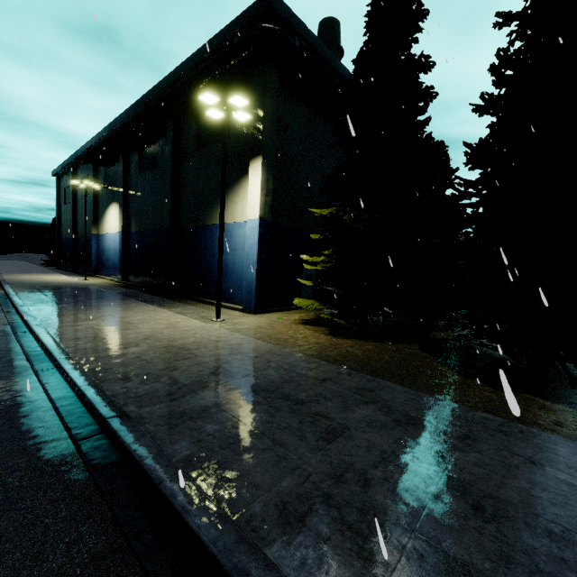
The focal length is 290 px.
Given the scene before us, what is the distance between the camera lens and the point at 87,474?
3.86 metres

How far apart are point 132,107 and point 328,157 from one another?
59.4 ft

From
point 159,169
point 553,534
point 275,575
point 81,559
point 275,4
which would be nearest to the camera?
point 275,575

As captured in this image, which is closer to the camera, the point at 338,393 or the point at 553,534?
the point at 553,534

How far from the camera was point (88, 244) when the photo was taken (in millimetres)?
38125

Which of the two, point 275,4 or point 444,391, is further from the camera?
point 275,4

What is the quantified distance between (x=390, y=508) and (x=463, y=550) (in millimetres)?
721

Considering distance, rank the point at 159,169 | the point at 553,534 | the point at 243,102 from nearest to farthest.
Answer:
the point at 553,534
the point at 243,102
the point at 159,169

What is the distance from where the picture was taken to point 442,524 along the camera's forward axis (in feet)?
10.2

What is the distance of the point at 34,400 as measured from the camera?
18.6 feet

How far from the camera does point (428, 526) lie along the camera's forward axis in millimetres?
3080

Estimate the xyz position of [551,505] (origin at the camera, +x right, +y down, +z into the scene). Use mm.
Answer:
(3154, 2603, 3463)

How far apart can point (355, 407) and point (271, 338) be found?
5751 millimetres

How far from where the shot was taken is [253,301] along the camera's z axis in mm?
15836

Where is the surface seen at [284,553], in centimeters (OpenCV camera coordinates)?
(-4, 248, 270)

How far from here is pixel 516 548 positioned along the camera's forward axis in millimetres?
2883

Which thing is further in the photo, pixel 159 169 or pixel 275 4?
pixel 159 169

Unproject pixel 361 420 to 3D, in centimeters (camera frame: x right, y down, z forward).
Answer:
(129, 236, 514)

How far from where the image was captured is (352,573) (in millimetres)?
2551

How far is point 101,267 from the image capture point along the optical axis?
3481 cm

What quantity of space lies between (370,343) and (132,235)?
86.3 feet

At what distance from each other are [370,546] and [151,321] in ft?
37.2

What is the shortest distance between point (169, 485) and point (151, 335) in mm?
7272
